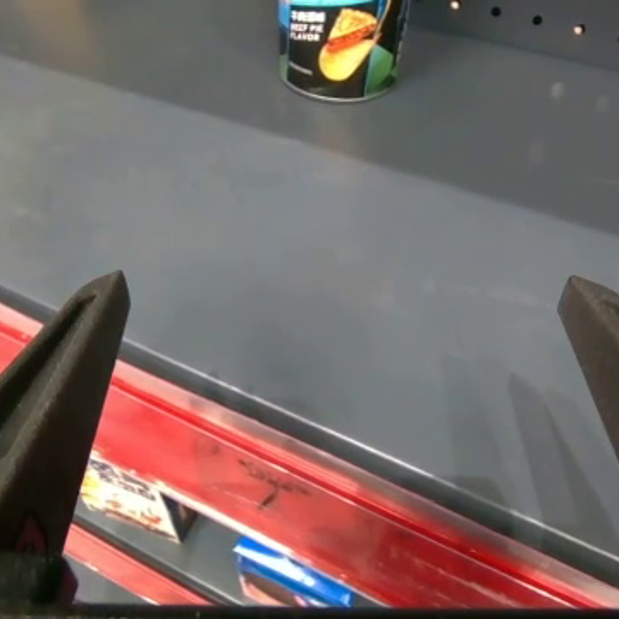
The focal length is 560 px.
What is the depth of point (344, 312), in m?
0.200
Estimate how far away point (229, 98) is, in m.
0.276
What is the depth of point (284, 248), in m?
0.219
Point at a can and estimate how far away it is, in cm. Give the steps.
Pixel: (339, 33)
Edges: (281, 50), (399, 50)
Apparent size = 399 - 281 = 118 px
True size: about 6.0 cm
Depth = focal length * true size / apparent size = 560 * 6.0 / 118 = 28.5 cm
